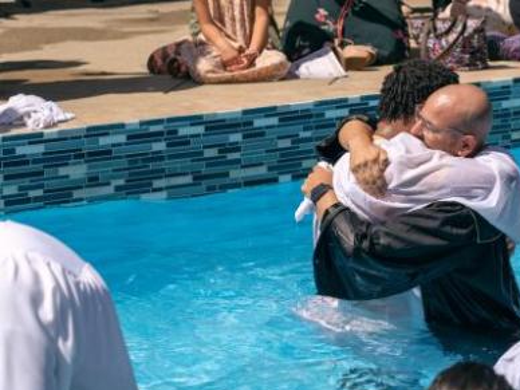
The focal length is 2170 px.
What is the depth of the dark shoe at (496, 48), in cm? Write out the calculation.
Edges: (495, 32), (495, 60)
True size across the view: about 20.1 cm
Apparent size = 60 - 32 = 28 px
Distance = focal length * true size / apparent size = 2170 * 20.1 / 28 = 1557.8 cm
